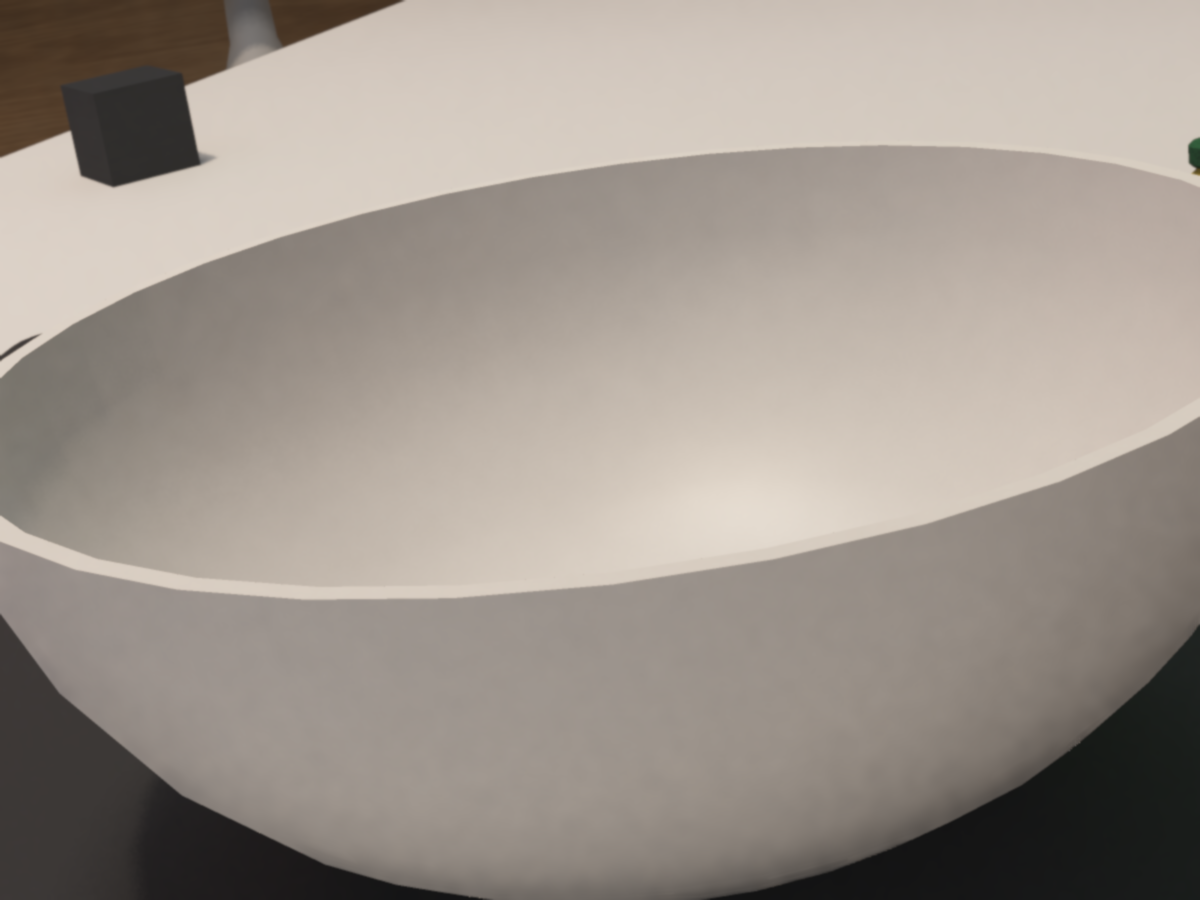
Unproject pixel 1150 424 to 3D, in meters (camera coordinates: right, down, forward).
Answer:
(0.082, -0.004, 0.330)

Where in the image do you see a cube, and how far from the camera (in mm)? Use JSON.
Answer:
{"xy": [131, 125], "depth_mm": 757}

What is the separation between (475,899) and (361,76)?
64.1 cm

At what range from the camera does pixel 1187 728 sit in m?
0.311

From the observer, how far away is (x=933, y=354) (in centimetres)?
37.0

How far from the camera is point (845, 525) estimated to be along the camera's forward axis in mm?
367

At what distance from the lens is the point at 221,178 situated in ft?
2.454

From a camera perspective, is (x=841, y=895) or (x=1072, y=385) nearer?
(x=841, y=895)

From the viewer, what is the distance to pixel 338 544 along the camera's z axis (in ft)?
1.193

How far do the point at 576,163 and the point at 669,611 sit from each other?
48.8 cm

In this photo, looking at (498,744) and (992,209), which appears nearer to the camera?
(498,744)

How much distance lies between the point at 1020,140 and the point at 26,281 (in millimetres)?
293

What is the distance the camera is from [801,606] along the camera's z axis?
221mm

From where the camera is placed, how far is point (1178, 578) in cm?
24.9

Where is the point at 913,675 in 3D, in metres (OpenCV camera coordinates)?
(0.032, 0.023, 0.230)

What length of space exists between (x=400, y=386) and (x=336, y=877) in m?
0.103

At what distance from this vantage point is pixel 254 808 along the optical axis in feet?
0.841

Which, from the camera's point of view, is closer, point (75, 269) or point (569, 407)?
point (569, 407)
